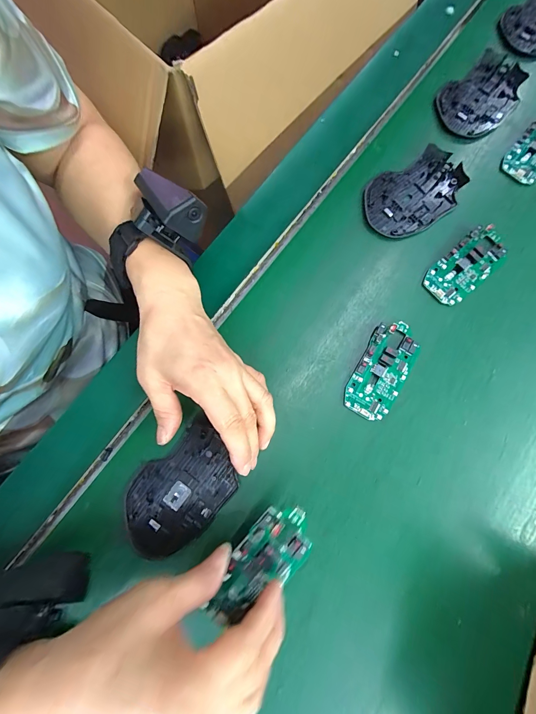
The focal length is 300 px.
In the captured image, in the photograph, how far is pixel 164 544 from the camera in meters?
0.251

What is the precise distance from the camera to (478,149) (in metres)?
0.328

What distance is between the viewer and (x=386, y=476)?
0.268 metres

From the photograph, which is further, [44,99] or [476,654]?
[476,654]

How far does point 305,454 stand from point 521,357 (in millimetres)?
231

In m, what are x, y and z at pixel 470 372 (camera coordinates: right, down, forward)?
(0.197, 0.015, 0.288)

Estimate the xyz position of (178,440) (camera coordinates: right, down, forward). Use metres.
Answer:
(-0.080, 0.075, 0.266)

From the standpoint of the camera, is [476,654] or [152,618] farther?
[476,654]

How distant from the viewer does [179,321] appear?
8.87 inches

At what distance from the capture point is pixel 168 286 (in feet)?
0.765

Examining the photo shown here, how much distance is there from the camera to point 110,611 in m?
0.172

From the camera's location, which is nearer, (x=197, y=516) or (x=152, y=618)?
(x=152, y=618)

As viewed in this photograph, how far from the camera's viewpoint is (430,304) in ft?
0.983

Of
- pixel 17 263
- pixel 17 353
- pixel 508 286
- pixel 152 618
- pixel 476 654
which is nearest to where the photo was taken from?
pixel 152 618

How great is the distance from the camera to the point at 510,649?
0.242 meters

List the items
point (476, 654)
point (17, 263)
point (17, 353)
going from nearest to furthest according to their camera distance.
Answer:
point (17, 263) < point (17, 353) < point (476, 654)

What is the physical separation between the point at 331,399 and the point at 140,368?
0.170 m

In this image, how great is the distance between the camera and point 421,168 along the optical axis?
12.53 inches

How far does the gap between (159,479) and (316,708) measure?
0.218 meters

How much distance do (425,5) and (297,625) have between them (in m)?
0.657

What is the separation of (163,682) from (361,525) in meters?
0.176

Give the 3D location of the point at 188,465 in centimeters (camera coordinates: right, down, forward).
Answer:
(-7.1, 9.7, 26.3)

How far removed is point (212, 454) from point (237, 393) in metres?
0.075
